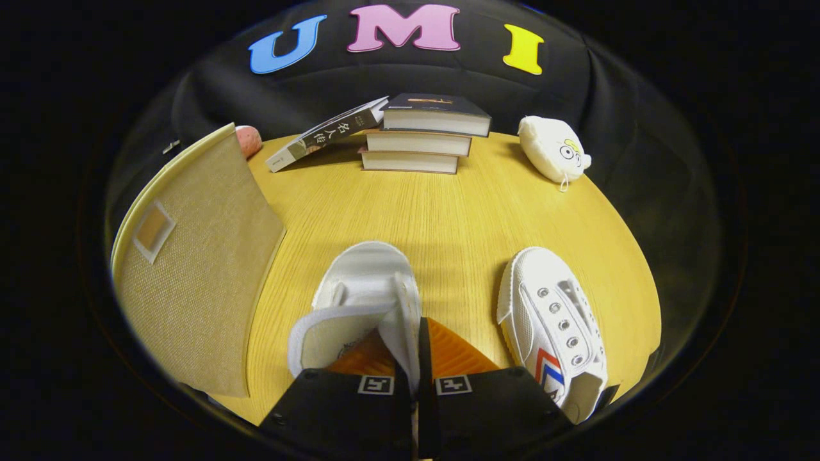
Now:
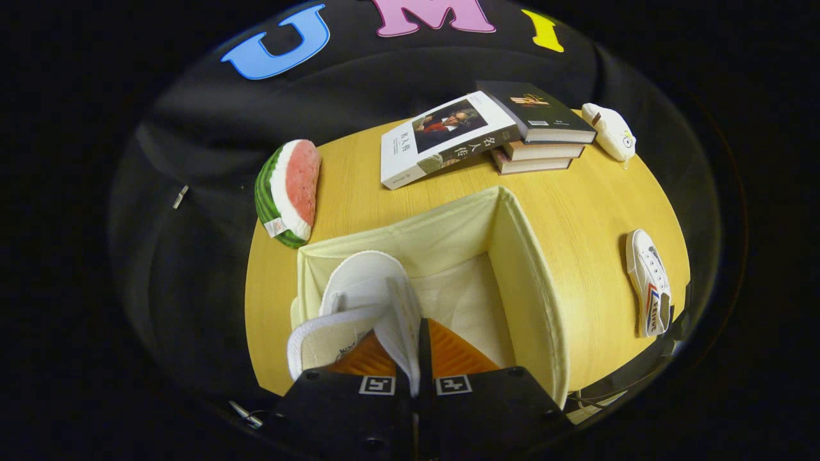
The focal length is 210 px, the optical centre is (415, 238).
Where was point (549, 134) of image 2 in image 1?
[414, 120]
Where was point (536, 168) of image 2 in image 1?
[407, 167]
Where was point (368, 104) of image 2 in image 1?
[319, 111]
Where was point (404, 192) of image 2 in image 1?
[279, 176]
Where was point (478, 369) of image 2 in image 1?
on the gripper
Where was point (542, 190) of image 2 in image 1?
[397, 187]
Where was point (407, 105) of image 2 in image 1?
hidden
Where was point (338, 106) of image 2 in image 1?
[297, 109]
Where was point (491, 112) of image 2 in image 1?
[368, 107]
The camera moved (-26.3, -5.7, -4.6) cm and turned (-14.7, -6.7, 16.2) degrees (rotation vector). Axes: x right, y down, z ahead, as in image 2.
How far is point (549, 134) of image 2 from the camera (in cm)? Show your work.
Same point in image 1: (414, 120)
Lens distortion: too large to triangulate
Depth by eye: about 25.1 cm
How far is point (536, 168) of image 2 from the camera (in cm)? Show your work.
Same point in image 1: (407, 167)
Lens distortion: too large to triangulate
Depth by eye: about 33.7 cm
